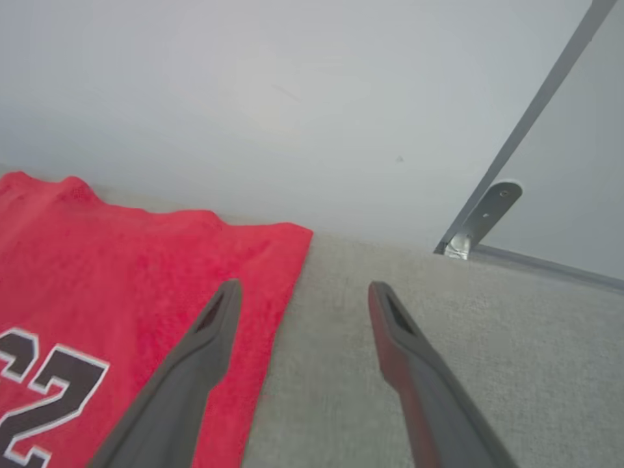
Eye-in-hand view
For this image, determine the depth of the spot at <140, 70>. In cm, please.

Somewhere near 38.6 centimeters.

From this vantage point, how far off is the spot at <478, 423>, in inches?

Looks like 2.3 inches.

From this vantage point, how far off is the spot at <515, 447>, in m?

Roughly 0.181 meters.

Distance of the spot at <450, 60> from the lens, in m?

Roughly 0.305 meters.

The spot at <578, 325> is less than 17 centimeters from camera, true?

no

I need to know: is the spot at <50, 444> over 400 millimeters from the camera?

no

